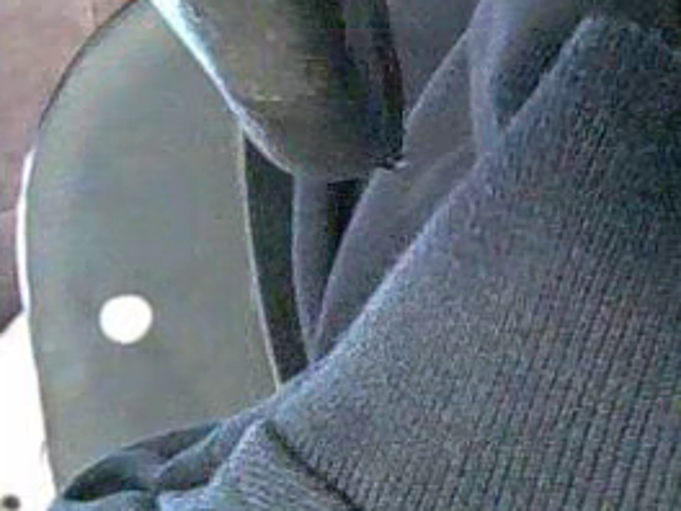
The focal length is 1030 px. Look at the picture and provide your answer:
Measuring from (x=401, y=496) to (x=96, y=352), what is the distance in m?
0.371

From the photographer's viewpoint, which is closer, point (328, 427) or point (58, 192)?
point (328, 427)

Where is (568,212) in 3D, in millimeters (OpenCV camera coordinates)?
(19, -4, 82)

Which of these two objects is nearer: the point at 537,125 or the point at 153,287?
the point at 537,125

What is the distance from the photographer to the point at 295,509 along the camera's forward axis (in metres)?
0.091

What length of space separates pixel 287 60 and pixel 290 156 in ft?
0.064

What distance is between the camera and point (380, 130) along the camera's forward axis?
97mm

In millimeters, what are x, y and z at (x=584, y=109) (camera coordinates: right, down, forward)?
(20, -12, 81)

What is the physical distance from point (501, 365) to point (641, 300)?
13 mm

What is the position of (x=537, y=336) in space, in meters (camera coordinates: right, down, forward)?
(0.016, 0.007, 0.083)

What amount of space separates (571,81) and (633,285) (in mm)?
17

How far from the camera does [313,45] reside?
0.256 feet

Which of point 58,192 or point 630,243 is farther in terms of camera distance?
point 58,192

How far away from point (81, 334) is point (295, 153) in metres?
0.362

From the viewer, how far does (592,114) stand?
0.081 metres

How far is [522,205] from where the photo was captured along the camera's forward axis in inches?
3.28

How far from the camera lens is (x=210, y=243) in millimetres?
431

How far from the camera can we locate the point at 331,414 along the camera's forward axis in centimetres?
9.2

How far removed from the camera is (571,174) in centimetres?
8.2

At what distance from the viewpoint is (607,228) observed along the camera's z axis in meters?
0.082

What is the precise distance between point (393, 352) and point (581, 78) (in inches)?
1.12
